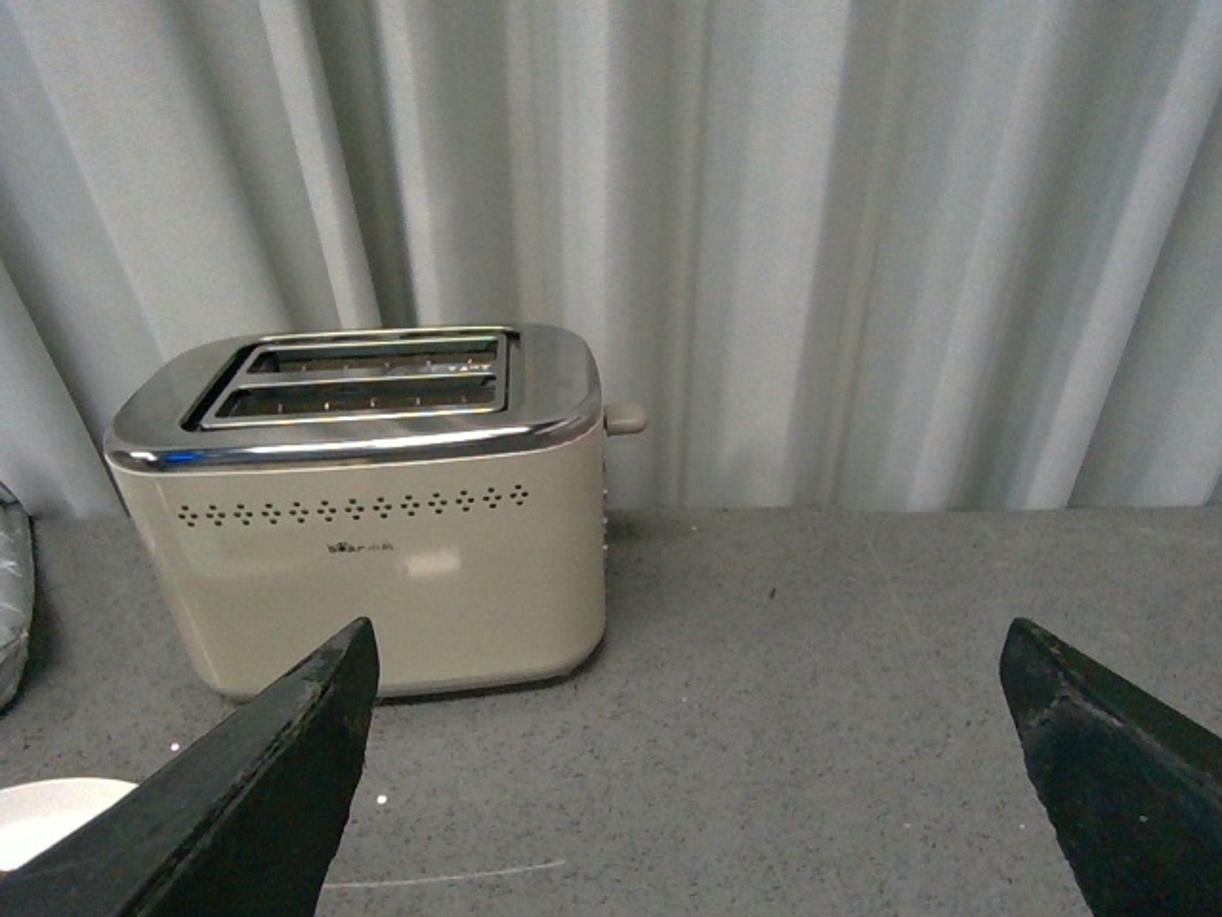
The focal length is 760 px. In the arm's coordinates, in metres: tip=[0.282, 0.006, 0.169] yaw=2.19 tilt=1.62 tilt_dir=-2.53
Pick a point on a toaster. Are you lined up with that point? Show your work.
Toaster: pixel (405, 476)
Spot straight below the gripper: below the picture
Gap right in the picture ≈ -0.110 m
Gap up in the picture ≈ 0.240 m
Picture right, in the arm's axes = (cos(yaw), sin(yaw)) = (cos(2.19), sin(2.19)) = (-0.580, 0.814)
Picture up, in the arm's axes = (-sin(yaw), cos(yaw)) = (-0.814, -0.580)
Move = gap right × picture right + gap up × picture up = -0.110 × (-0.580, 0.814) + 0.240 × (-0.814, -0.580) = (-0.132, -0.229) m
Target = tip + move = (0.282, 0.006) + (-0.132, -0.229) = (0.150, -0.223) m
Distance to move = √((-0.132)² + (-0.229)²) = 0.264 m
Lined up (within 0.02 m)? 0.264 ≥ 0.02, so no
